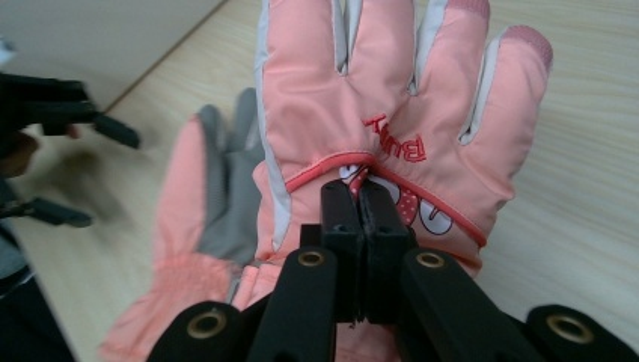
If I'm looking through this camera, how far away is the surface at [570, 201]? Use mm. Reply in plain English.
The range from the camera to the surface at [570, 201] is 190 mm.
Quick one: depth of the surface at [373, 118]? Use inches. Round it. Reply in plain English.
Looking through the camera, the surface at [373, 118] is about 4 in away.
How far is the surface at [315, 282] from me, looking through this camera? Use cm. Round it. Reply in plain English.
Looking through the camera, the surface at [315, 282] is about 6 cm away.
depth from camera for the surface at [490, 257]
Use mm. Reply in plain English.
Measured from the camera, the surface at [490, 257] is 190 mm away.
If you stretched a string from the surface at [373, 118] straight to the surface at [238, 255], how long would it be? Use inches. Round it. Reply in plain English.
distance from the surface at [373, 118] to the surface at [238, 255] is roughly 6 in
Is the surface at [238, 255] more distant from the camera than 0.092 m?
yes
